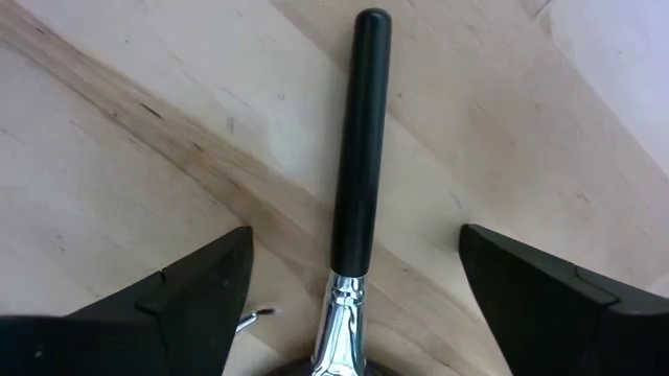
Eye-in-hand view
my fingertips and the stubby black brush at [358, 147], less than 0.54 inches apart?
nope

